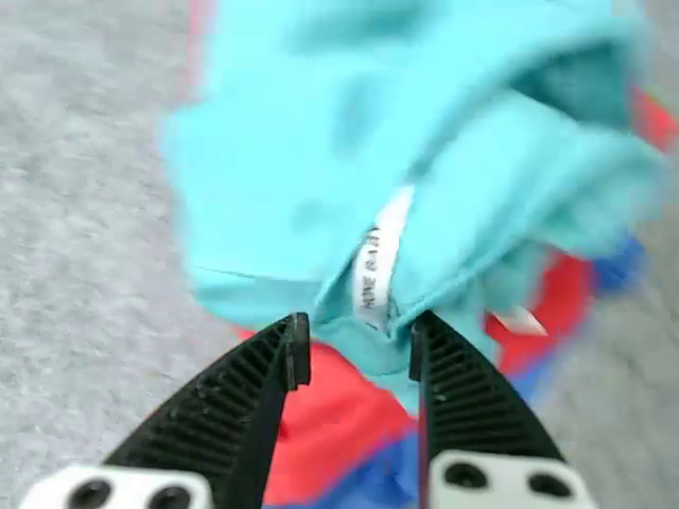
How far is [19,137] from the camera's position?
0.250 meters

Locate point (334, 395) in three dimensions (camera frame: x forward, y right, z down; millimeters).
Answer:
(198, 4, 60)

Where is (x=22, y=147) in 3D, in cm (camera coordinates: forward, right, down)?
(25.1, -15.7, -5.2)

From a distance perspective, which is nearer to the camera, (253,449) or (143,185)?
(253,449)

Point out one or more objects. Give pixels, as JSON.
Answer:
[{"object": "teal shirt", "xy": [424, 159]}, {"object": "white label", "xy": [377, 269]}]

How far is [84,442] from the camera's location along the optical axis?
272 millimetres

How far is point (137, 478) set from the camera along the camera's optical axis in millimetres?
73

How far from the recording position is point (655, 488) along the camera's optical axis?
24.1 cm

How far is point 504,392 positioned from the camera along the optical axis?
0.313 ft

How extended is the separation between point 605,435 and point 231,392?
0.223 m

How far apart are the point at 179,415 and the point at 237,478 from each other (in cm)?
1.7

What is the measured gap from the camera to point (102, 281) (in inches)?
10.17

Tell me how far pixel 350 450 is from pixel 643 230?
0.551 ft

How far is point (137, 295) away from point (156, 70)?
118 millimetres

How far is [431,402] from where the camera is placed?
0.094 m

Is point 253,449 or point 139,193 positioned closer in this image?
point 253,449

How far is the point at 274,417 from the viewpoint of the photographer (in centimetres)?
10.9

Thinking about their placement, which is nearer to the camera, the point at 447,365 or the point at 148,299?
the point at 447,365
